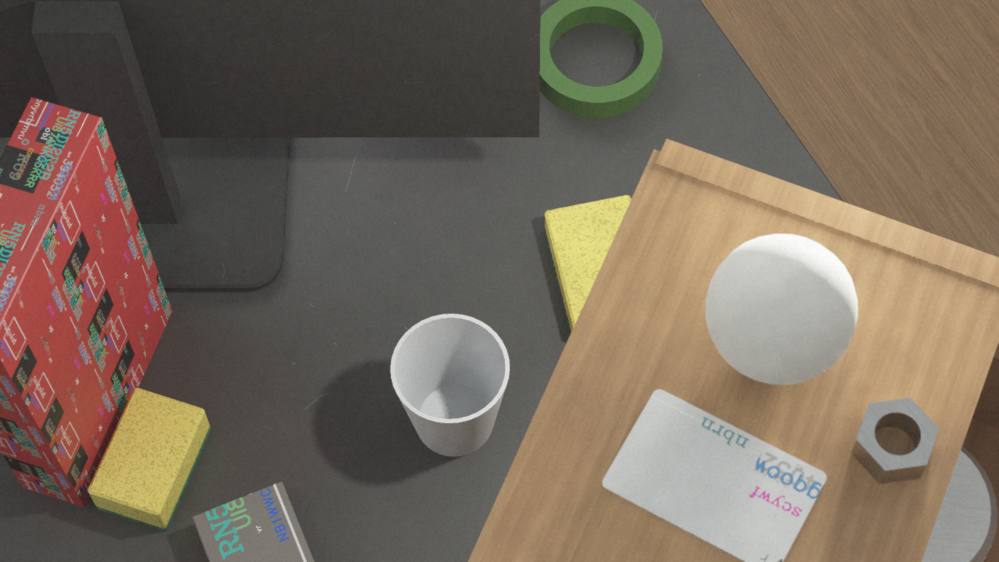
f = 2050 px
Give me the depth of the box at (69,300). Answer in a sentence.
Answer:
The depth is 4.4 feet.
i need the depth for the monitor at (261,91)
Tell me briefly.
Answer:
4.8 feet, roughly.
Find the depth of the spot at (155,187). Tell me briefly.
Answer:
Somewhere near 5.0 feet.
What's nearer the camera in this picture, the sponge at (150,459) or the nut at (902,420)? Answer in a sentence.
Answer:
That's the nut.
